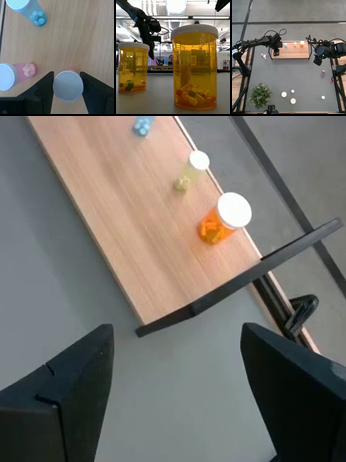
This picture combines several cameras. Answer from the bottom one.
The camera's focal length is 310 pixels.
(1) What lateral offset do the fingertips have to make up to be aligned with the orange bottle @ <223, 217>?
A) right: 3 inches
B) left: 3 inches
Solution: A) right: 3 inches
(2) Along the tool's pointing axis, how far past the tip is the orange bottle @ <223, 217>?
A) 11 inches
B) 6 inches
Solution: A) 11 inches
